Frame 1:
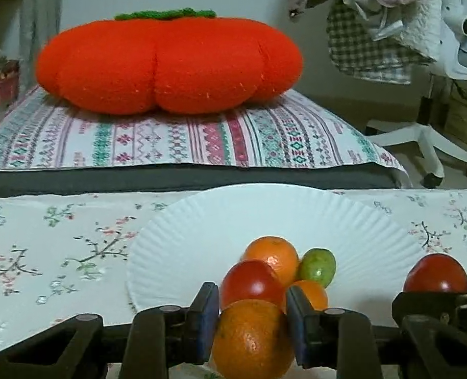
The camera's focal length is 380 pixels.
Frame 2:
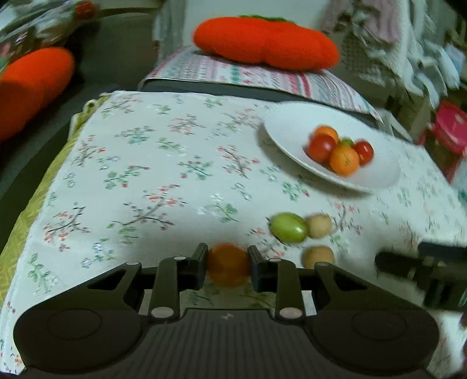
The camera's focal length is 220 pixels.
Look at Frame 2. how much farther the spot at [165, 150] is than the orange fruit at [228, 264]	131 millimeters.
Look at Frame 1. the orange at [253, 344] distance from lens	127 millimeters.
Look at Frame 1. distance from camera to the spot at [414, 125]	1378 millimeters.
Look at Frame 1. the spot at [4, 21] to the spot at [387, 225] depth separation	1123 millimeters.
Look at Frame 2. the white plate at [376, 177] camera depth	236 millimeters.
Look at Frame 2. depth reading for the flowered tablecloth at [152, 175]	232 millimeters.
